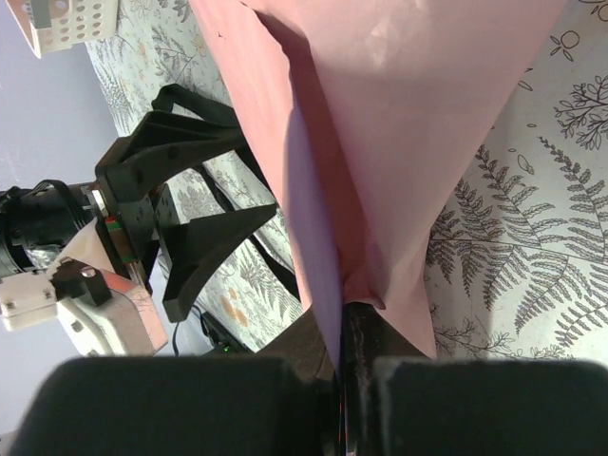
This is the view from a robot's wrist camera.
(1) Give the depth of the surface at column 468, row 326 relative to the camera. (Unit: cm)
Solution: 22.6 cm
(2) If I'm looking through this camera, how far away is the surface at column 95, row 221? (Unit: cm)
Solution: 24.0 cm
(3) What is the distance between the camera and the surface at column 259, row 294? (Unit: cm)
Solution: 47.4 cm
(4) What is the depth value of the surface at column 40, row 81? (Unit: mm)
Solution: 635 mm
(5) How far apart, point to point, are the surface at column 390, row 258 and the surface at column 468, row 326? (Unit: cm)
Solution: 12.8 cm
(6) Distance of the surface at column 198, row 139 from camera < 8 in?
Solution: no
